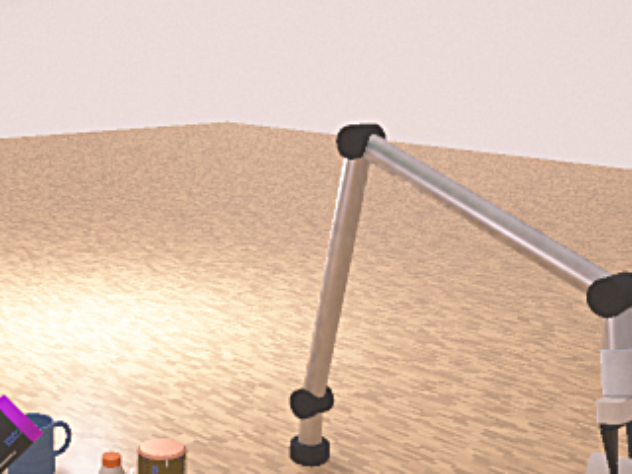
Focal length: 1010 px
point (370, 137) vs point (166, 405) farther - point (166, 405)
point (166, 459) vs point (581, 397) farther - point (581, 397)
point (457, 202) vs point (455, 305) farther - point (455, 305)
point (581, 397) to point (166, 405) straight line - 85 cm
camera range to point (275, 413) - 194 cm
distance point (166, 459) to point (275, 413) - 50 cm
